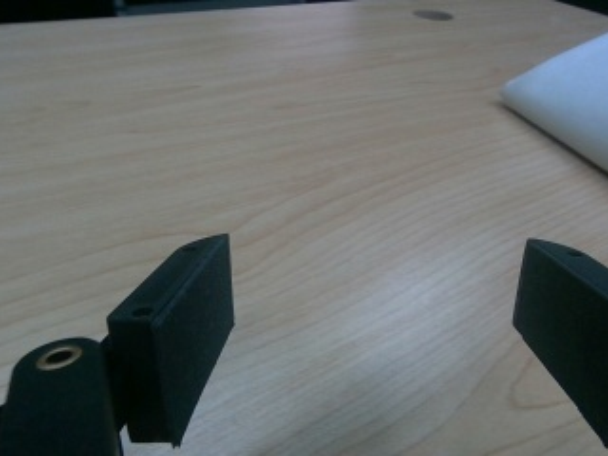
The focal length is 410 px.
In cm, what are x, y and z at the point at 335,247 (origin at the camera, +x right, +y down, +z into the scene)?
(1.4, 0.9, 17.9)

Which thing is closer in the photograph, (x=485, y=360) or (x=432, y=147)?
(x=485, y=360)

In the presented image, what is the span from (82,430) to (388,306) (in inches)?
4.74

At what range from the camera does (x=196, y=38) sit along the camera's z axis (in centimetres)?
38.4

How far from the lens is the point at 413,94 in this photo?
1.005 ft

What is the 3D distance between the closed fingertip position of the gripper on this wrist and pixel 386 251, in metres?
0.068

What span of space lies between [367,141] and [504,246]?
0.348 ft

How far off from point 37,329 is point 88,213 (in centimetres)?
6.3

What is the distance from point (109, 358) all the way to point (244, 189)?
0.149 metres

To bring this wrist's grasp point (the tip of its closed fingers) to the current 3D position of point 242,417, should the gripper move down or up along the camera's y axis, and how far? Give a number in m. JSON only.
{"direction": "down", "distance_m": 0.049}

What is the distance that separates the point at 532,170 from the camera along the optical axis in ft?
0.753

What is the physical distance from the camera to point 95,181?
0.213 m

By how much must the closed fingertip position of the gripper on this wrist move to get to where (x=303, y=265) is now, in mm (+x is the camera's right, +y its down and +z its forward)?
(-18, 8, 59)

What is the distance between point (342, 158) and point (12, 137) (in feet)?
0.614

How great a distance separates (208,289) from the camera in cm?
8.7

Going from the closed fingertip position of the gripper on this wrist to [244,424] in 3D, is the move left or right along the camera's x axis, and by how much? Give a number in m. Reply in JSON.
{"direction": "left", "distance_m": 0.036}

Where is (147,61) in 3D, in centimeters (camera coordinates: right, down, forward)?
(-12.5, -13.3, 33.9)

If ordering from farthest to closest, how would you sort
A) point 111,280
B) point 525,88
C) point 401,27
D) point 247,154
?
point 401,27
point 525,88
point 247,154
point 111,280

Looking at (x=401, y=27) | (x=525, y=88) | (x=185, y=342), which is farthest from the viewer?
(x=401, y=27)

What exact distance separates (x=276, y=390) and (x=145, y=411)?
2.63 inches

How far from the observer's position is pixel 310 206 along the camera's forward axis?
20.1cm

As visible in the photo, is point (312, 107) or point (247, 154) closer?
point (247, 154)

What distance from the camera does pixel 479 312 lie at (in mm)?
153

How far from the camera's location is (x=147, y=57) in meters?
0.344

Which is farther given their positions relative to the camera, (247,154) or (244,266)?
(247,154)

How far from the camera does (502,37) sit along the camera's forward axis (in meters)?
0.429

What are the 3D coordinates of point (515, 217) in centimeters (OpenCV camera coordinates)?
(10.5, -0.5, 19.6)
